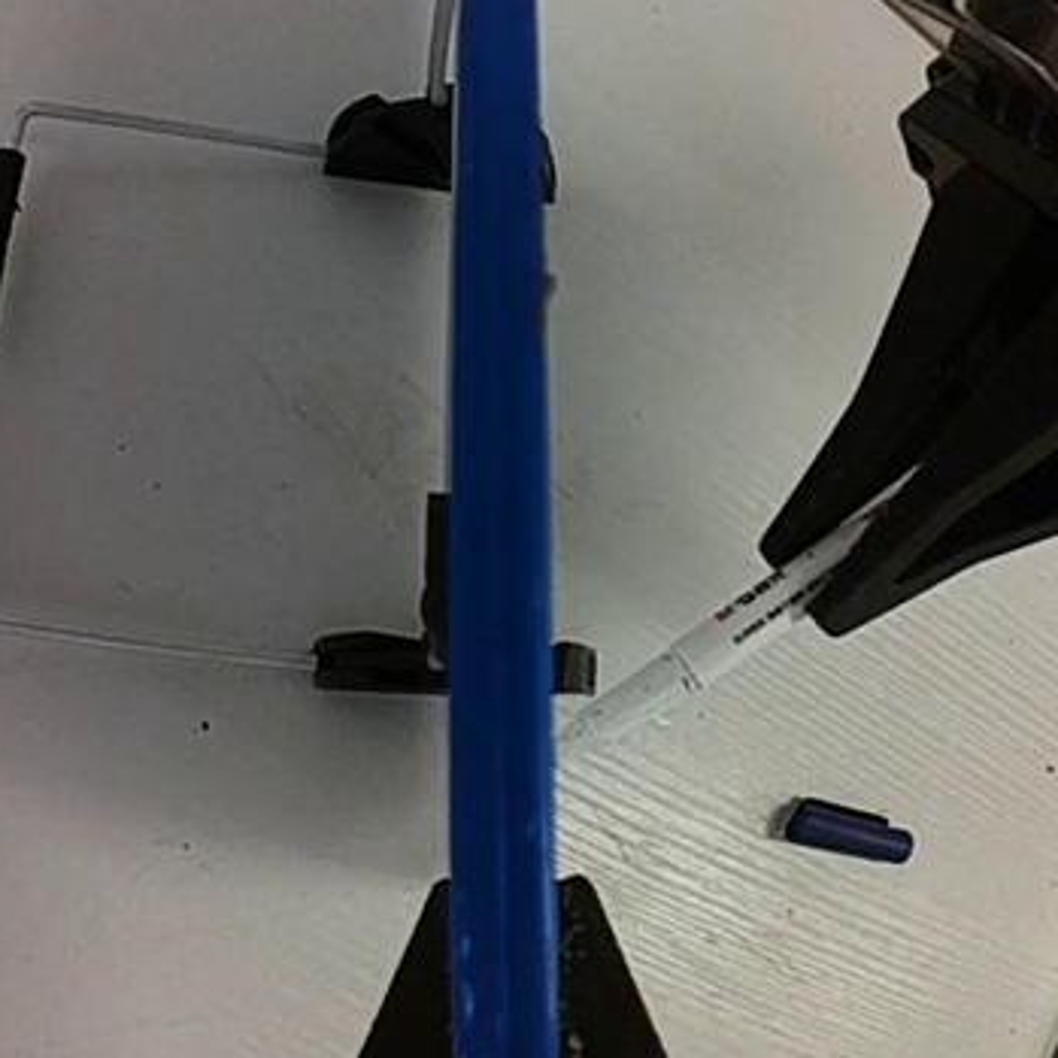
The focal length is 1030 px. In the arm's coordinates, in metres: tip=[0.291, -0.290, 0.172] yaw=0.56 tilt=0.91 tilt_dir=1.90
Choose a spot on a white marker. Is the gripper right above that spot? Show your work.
White marker: at (768, 604)
Spot straight below the gripper: (337, 861)
Offset right in the image: about 0.062 m
Offset up in the image: about 0.048 m
Image right, in the arm's axes = (cos(yaw), sin(yaw)) = (cos(0.56), sin(0.56)) = (0.847, 0.531)
Image up, in the arm's axes = (-sin(yaw), cos(yaw)) = (-0.531, 0.847)
Move = offset right * image right + offset up * image up = 0.062 * (0.847, 0.531) + 0.048 * (-0.531, 0.847) = (0.027, 0.074) m
Target = tip + move = (0.291, -0.290) + (0.027, 0.074) = (0.318, -0.216) m
Distance to move = sqrt(0.027^2 + 0.074^2) = 0.079 m
Lined up (within 0.02 m)? 0.079 >= 0.02, so no
